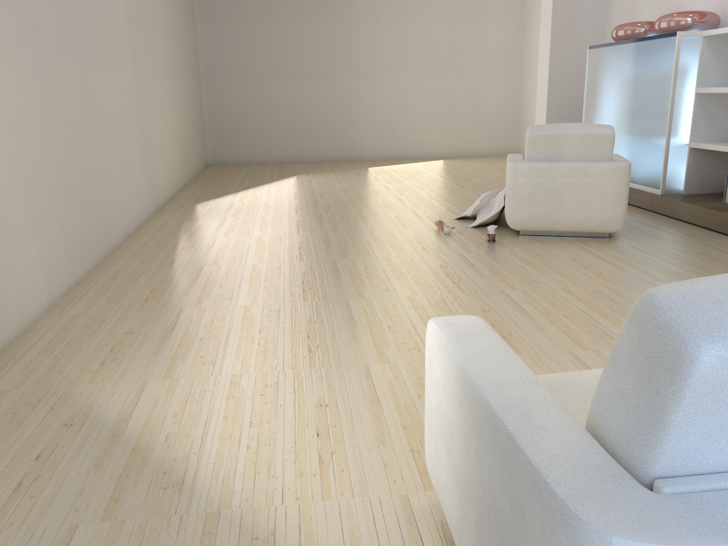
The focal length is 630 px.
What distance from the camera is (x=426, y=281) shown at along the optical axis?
3.81 m

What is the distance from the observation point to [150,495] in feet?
5.95

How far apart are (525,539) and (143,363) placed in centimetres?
212

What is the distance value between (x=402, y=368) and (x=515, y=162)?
8.81 ft

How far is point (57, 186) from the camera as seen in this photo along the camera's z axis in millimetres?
3697

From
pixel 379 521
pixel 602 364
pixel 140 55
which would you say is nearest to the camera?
pixel 379 521

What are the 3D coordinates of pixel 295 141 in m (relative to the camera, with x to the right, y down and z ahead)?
(-1.17, -2.24, 10.72)

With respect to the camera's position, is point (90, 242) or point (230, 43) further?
point (230, 43)

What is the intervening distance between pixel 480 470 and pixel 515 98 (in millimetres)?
10661

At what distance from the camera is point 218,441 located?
2.09 metres

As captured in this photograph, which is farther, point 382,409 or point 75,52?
point 75,52

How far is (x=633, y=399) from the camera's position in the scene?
0.90 metres

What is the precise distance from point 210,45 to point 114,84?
5.58m

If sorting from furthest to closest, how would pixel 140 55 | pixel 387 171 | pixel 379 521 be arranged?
pixel 387 171 > pixel 140 55 > pixel 379 521

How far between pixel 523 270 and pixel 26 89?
303cm

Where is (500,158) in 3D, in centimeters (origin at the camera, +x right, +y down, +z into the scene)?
(231, -194, 1071)

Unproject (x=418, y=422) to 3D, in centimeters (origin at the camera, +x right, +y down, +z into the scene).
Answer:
(19, 52, 218)

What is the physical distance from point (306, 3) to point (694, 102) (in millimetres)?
6655

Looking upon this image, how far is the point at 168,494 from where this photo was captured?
1816 millimetres

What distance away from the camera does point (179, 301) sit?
355cm

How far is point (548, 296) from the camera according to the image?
11.4 ft

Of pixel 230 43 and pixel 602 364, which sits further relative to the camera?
pixel 230 43

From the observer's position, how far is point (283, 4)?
10.1 metres
